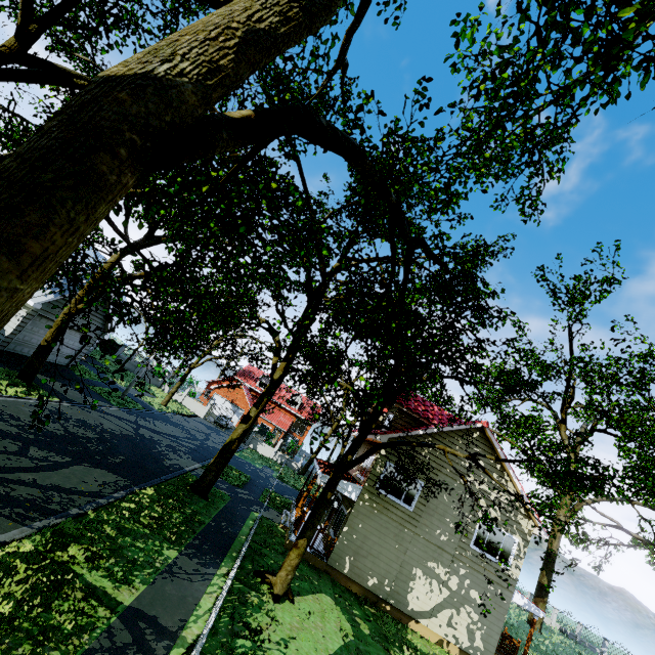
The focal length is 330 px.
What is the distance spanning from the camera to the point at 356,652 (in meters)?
9.96

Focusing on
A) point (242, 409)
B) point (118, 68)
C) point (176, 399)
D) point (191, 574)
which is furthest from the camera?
point (242, 409)

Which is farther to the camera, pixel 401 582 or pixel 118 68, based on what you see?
pixel 401 582

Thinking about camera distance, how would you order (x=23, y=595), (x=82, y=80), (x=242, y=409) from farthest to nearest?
(x=242, y=409) → (x=82, y=80) → (x=23, y=595)

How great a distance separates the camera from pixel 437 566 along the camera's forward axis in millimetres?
14836

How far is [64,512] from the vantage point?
8844mm

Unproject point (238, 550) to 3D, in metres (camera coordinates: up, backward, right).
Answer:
(-8.24, -12.12, -3.28)

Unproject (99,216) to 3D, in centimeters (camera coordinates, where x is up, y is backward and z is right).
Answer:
(85, -252, -175)

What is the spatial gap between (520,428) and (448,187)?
29.4m

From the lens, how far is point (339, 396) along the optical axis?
3672 cm

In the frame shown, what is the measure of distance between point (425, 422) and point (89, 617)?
14381mm

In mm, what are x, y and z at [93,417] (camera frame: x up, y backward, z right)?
(-4742, -17344, -12385)

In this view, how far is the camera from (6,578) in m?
5.98

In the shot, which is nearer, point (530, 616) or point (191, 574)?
point (191, 574)

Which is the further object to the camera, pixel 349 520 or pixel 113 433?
pixel 113 433

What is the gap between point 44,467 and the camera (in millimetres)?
10266

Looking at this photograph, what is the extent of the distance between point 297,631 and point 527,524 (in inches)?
484

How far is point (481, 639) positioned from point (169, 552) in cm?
1401

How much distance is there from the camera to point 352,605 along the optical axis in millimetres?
12969

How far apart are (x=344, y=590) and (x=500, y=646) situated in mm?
10537

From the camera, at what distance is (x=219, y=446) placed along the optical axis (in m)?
28.8

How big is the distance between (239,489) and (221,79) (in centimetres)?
2086

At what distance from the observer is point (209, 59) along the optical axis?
2.73 meters
